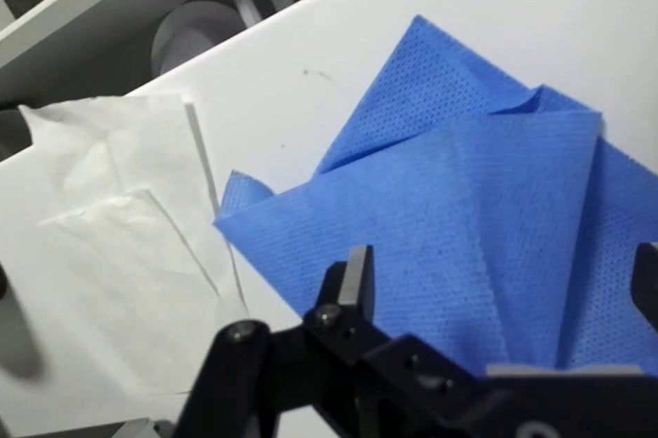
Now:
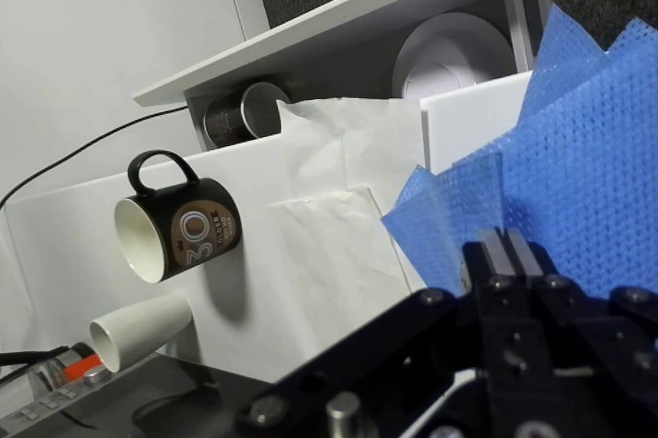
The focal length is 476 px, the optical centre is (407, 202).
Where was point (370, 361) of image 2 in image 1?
on the gripper
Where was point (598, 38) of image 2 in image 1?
hidden
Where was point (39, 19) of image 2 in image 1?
out of view
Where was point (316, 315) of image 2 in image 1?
[115, 338]
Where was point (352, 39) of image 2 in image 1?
[94, 45]
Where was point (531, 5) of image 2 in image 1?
out of view
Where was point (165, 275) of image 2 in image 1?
out of view
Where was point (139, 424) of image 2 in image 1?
out of view
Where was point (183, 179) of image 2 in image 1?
out of view
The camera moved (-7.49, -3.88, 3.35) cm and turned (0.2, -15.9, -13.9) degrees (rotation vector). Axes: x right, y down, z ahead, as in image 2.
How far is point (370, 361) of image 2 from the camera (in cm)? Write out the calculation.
In image 1: it moves with the camera, so can't triangulate
Estimated depth ~ 9.8 cm
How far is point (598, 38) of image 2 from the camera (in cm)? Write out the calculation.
In image 1: hidden, so can't triangulate
Estimated depth ~ 110.3 cm
